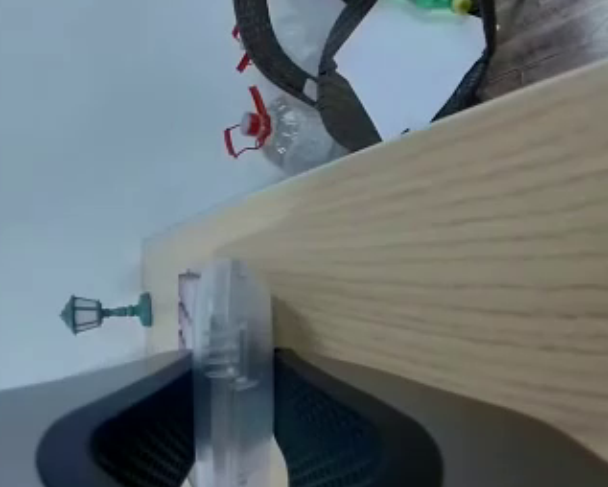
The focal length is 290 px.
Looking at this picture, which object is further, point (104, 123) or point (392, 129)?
point (104, 123)

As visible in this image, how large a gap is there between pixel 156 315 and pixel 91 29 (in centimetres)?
81.2

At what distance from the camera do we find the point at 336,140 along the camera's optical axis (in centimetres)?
62.3

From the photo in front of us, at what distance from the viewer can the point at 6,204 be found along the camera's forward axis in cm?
45.4

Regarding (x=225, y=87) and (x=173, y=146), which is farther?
(x=225, y=87)

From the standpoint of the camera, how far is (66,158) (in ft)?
1.773

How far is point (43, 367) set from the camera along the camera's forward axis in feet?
1.636

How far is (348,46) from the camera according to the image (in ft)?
1.853

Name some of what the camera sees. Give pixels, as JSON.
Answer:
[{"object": "calculator", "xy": [225, 386]}]

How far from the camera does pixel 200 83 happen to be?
756 mm

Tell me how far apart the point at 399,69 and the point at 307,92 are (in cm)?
25.9

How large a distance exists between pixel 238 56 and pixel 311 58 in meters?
0.330

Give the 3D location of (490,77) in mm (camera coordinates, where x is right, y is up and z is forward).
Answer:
(265, 217, 340)

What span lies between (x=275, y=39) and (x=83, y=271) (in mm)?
730

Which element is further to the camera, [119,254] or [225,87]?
[225,87]

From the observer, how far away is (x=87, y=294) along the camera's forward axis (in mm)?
578

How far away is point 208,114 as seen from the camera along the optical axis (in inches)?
30.37

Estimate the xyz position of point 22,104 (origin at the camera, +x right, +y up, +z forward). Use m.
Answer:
(-0.687, 0.339, 0.459)
